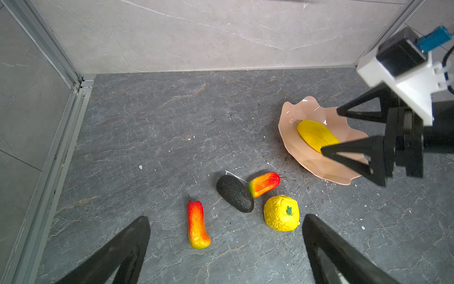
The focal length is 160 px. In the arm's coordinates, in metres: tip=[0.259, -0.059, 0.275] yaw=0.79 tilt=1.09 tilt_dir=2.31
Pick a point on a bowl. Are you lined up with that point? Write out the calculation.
Bowl: pixel (328, 170)
Spot straight below the gripper: (210, 250)
Offset right in the image ≈ 0.295 m
Offset up in the image ≈ 0.158 m
Image right, in the arm's axes = (cos(yaw), sin(yaw)) = (cos(0.79), sin(0.79)) = (0.704, 0.710)
Image up, in the arm's axes = (-sin(yaw), cos(yaw)) = (-0.710, 0.704)
Move = offset right × image right + offset up × image up = 0.295 × (0.704, 0.710) + 0.158 × (-0.710, 0.704) = (0.095, 0.321) m
New position = tip + move = (0.259, -0.059) + (0.095, 0.321) = (0.354, 0.262) m
Length of the move = √(0.095² + 0.321²) = 0.335 m
Lined up (within 0.02 m)? 0.335 ≥ 0.02, so no
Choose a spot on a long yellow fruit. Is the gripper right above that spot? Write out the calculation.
Long yellow fruit: pixel (314, 132)
Spot straight below the gripper: (210, 250)
Offset right in the image ≈ 0.266 m
Offset up in the image ≈ 0.243 m
Image right, in the arm's axes = (cos(yaw), sin(yaw)) = (cos(0.79), sin(0.79)) = (0.704, 0.710)
Image up, in the arm's axes = (-sin(yaw), cos(yaw)) = (-0.710, 0.704)
Move = offset right × image right + offset up × image up = 0.266 × (0.704, 0.710) + 0.243 × (-0.710, 0.704) = (0.015, 0.360) m
New position = tip + move = (0.259, -0.059) + (0.015, 0.360) = (0.274, 0.301) m
Length of the move = √(0.015² + 0.360²) = 0.360 m
Lined up (within 0.02 m)? 0.360 ≥ 0.02, so no
